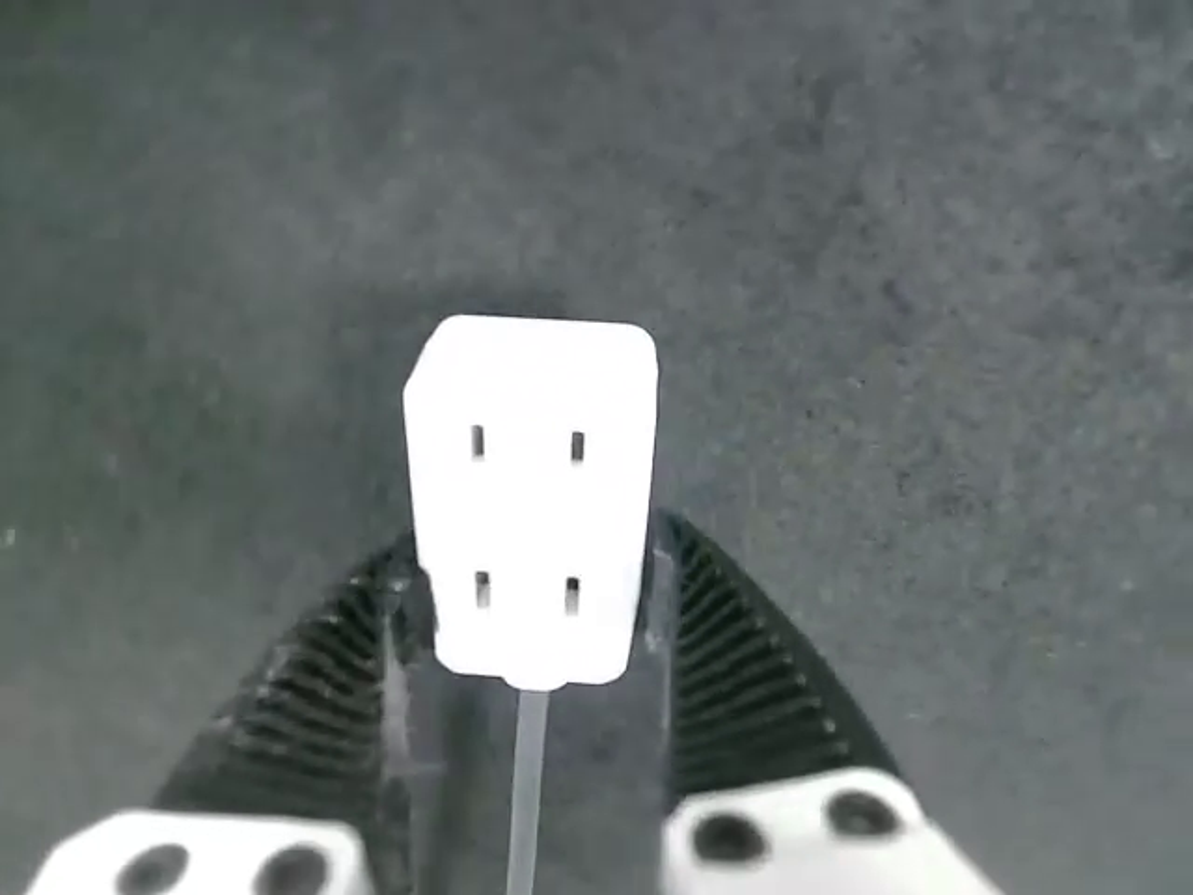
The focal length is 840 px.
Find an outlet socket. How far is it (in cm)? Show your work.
Position in the image: (532, 493)
Edges: (410, 497), (646, 511)
Size in the image = √((646 − 410)² + (511 − 497)²) = 236 px
True size ≈ 3.1 cm
Distance = focal length × true size ÷ size in the image = 840 × 3.1 ÷ 236 = 11.0 cm
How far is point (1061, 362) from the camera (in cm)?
13.3
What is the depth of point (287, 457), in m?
0.140
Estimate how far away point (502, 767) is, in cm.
17.5
